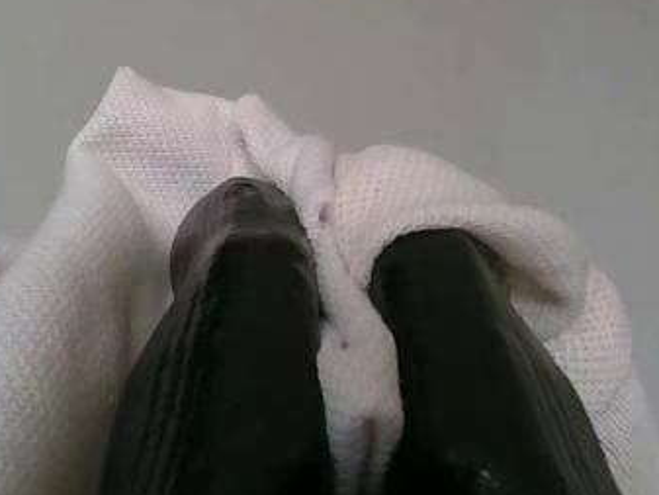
The camera sees point (77, 353) at a depth of 7.2 centimeters.
Point (591, 437) is at a depth of 6.8 centimeters.
The photo places point (51, 284) at a depth of 7.8 centimeters.
Looking through the camera, point (530, 280) is about 8.9 centimeters away.
From point (77, 353) to point (591, 437) it is 4.4 centimeters.
The distance between the camera and point (83, 327) comes out to 7.6 centimeters.
